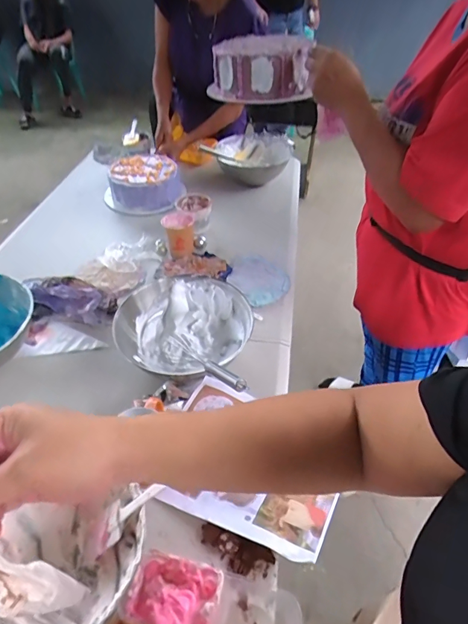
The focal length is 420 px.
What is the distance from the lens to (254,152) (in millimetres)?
1314

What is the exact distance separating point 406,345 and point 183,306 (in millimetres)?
484

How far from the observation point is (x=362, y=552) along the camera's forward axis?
113.9 centimetres

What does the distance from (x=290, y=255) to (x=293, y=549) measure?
0.80m

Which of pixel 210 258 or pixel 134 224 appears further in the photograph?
pixel 134 224

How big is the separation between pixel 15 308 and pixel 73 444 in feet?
2.12

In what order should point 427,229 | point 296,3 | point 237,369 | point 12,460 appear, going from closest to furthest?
1. point 12,460
2. point 427,229
3. point 237,369
4. point 296,3

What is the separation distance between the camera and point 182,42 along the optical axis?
127.1 cm

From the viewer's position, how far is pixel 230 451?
0.32 metres

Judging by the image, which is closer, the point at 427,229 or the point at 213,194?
the point at 427,229

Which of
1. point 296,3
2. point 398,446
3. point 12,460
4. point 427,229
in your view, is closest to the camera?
point 12,460

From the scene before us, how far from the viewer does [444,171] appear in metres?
0.70

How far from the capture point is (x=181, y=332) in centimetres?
79.5

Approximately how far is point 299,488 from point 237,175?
1.07m

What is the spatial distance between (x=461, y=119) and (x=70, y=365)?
2.393ft

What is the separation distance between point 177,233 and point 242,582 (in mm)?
702

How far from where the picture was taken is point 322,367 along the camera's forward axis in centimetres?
163.2

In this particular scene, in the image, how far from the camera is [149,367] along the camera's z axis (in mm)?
753

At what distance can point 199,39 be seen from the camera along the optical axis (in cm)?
124.6

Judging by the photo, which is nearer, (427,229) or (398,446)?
(398,446)

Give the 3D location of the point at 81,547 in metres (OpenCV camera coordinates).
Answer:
(-0.203, 0.315, 0.558)

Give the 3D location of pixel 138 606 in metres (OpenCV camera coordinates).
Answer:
(-0.116, 0.356, 0.505)

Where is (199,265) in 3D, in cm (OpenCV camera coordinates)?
(-8.4, -11.1, 100.6)
